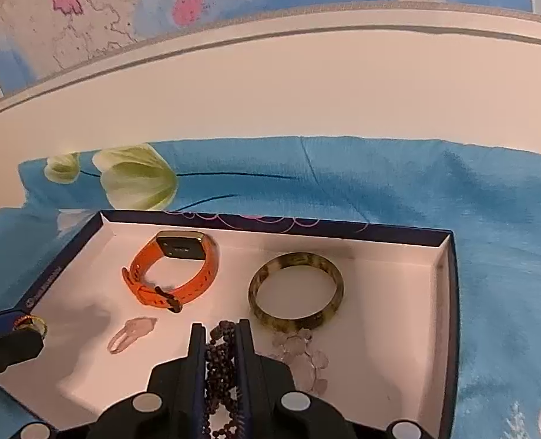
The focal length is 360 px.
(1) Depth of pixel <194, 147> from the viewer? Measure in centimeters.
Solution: Roughly 35.0 centimeters from the viewpoint.
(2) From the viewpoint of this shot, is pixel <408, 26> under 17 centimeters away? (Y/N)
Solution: N
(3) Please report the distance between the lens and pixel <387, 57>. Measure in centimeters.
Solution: Looks like 24.7 centimeters.
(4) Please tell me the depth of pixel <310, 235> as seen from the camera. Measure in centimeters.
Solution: That's 24.9 centimeters.
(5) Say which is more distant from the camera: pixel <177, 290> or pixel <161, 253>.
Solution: It's pixel <161, 253>.
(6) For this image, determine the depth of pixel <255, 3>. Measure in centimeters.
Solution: Estimated at 25.1 centimeters.
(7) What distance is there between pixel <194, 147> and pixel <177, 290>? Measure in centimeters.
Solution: approx 17.0 centimeters
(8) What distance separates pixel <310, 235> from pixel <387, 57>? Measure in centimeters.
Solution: I'd say 14.9 centimeters.
